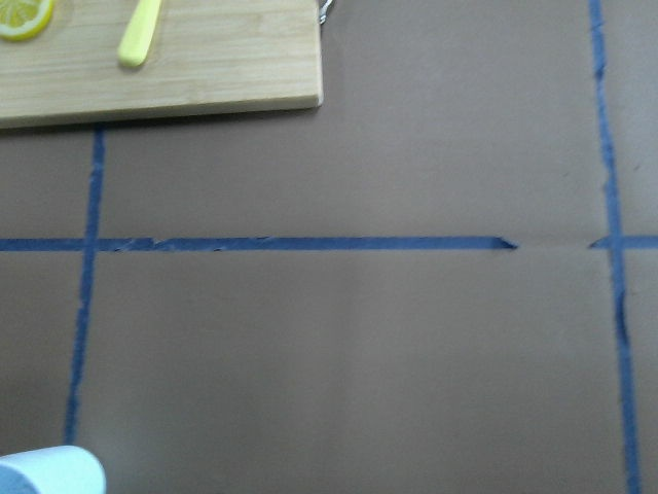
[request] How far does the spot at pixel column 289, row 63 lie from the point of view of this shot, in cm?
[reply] 37.5
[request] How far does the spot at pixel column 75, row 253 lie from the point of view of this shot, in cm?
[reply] 36.1
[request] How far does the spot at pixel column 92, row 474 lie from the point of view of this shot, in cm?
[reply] 32.7
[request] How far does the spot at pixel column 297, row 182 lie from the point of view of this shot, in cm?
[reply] 37.6
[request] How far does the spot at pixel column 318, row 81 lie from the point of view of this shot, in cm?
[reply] 37.5
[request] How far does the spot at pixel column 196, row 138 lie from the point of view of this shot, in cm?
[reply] 38.0
